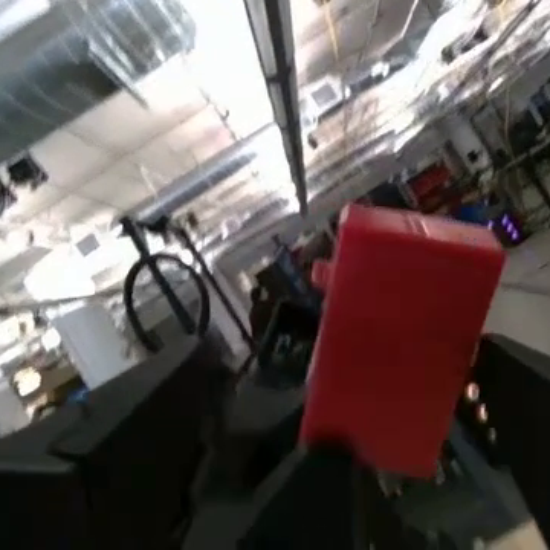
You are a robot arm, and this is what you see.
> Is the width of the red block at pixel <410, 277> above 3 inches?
No
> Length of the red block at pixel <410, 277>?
~2.2 inches
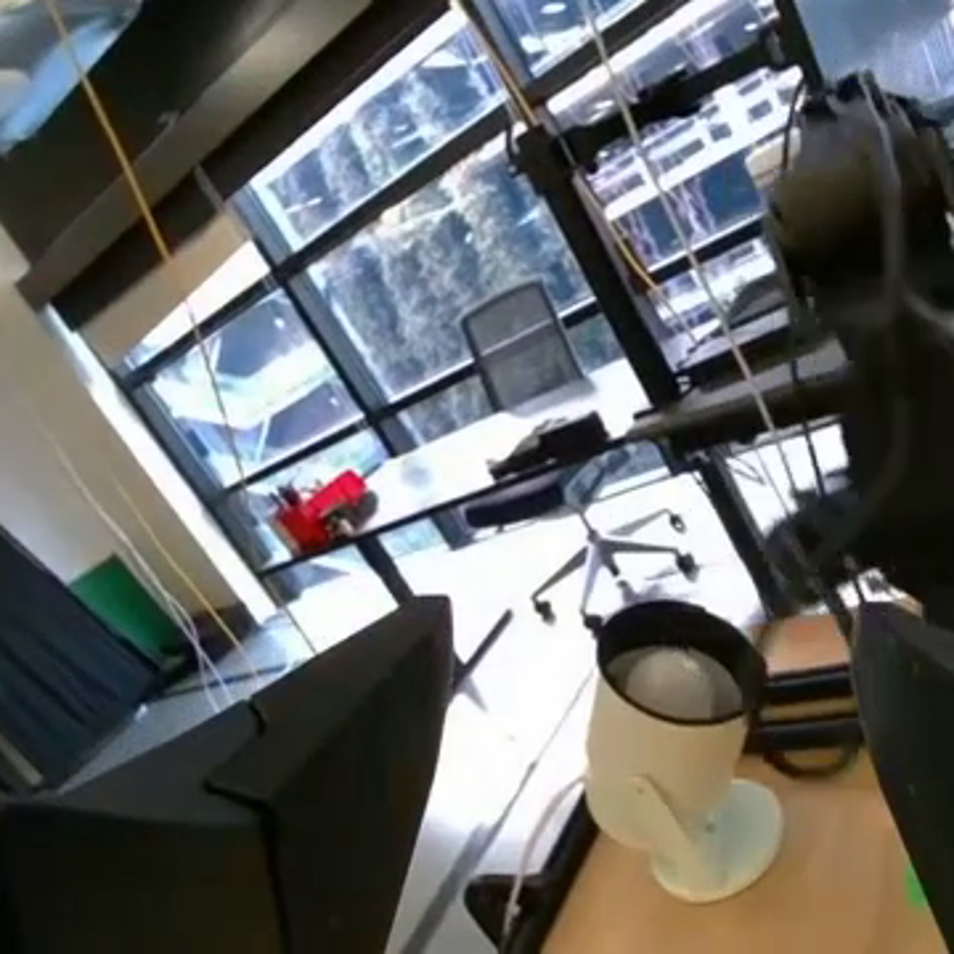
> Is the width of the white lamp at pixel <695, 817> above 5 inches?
No
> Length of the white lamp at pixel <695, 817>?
~8.2 inches
